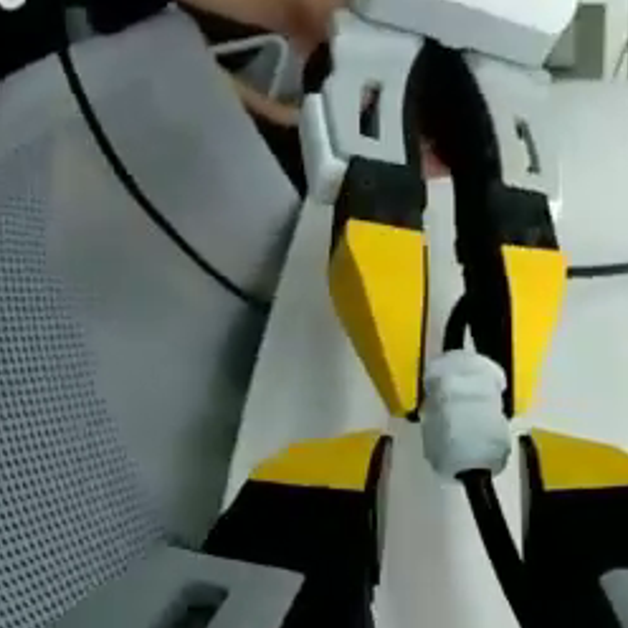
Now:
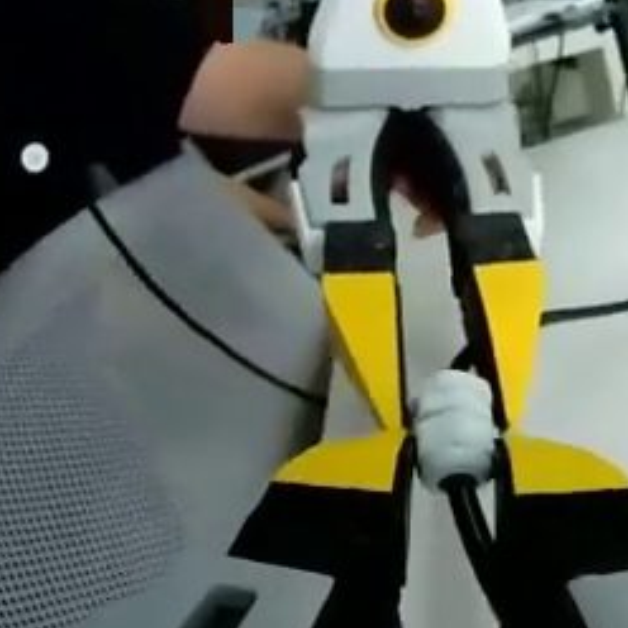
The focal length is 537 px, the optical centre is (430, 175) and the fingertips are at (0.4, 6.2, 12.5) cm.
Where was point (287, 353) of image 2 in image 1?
[237, 250]
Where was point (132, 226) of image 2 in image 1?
[100, 82]
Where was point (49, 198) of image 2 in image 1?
[18, 35]
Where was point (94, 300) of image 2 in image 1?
[47, 156]
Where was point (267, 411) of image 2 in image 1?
[208, 311]
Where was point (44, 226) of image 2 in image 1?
[7, 65]
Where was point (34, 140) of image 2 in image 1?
out of view
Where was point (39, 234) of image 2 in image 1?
[0, 73]
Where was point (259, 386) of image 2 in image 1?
[204, 282]
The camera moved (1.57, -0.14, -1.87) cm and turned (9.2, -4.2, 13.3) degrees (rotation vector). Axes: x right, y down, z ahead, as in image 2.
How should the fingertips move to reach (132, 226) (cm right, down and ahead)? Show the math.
Same point in image 1: (100, 82)
Lens distortion: too large to triangulate
Depth by eye ~ 28.3 cm
Right of the camera ~ -17.7 cm
Down from the camera ~ 3.0 cm
From the fingertips = (right, down, depth) - fingertips = (-17.7, 3.0, 28.3) - (0.4, 6.2, 12.5) = (-18.1, -3.2, 15.8) cm
Would the fingertips close on that exact spot? no
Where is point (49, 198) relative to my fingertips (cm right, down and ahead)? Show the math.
Same point in image 1: (18, 35)
Lens distortion: too large to triangulate
Depth by eye ~ 23.8 cm
Right of the camera ~ -20.7 cm
Down from the camera ~ 1.3 cm
From the fingertips = (right, down, depth) - fingertips = (-20.7, 1.3, 23.8) - (0.4, 6.2, 12.5) = (-21.1, -4.9, 11.3) cm
Would the fingertips close on that exact spot? no
